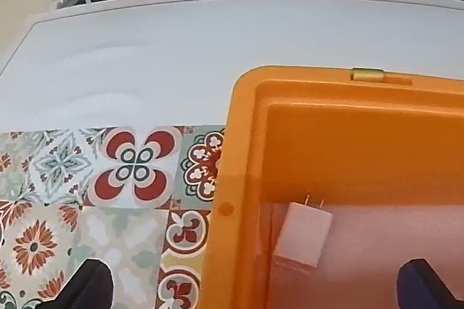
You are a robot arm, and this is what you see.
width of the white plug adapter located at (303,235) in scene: 3.6 cm.
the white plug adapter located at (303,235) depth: 27.4 cm.
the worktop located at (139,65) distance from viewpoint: 45.4 cm.
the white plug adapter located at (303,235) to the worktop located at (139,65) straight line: 31.5 cm.
